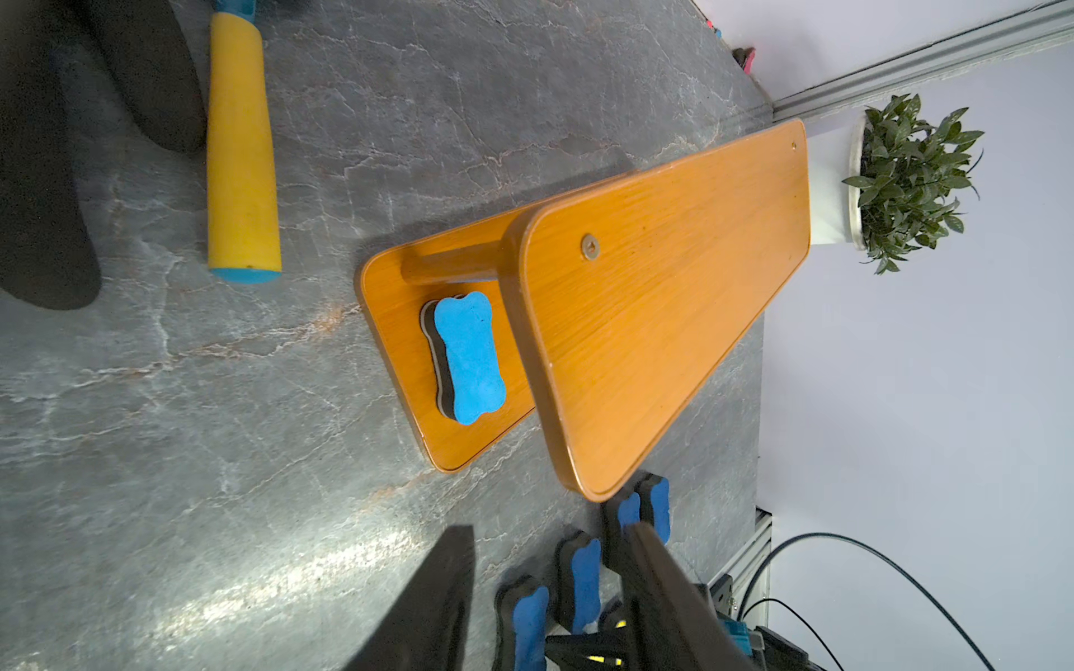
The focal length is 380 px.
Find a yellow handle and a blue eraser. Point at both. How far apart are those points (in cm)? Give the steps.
Yellow handle: pixel (244, 220), depth: about 15.5 cm
Blue eraser: pixel (456, 320), depth: about 21.6 cm
Offset across the image: about 8.3 cm
Depth offset = 21.6 - 15.5 = 6.1 cm
Distance = sqrt(offset across the image^2 + depth offset^2) = sqrt(8.3^2 + 6.1^2) = 10.3 cm
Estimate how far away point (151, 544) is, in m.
0.157
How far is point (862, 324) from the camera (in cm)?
61.8
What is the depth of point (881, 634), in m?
0.626
